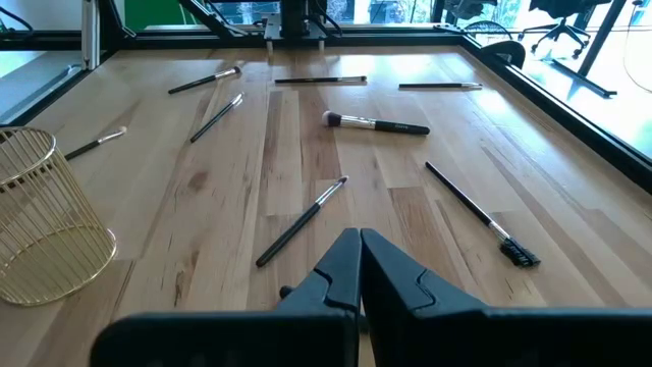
Which direction would be a mistaken instruction for sliding from the black brush located at (x=524, y=259) over to the makeup brush located at (x=313, y=209) in this image, left or right? Format: JSON Answer: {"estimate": "right"}
Along the camera's left-right direction, which way would the makeup brush located at (x=313, y=209) have to move to get closer to the black brush located at (x=524, y=259): right or left? Format: JSON Answer: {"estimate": "right"}
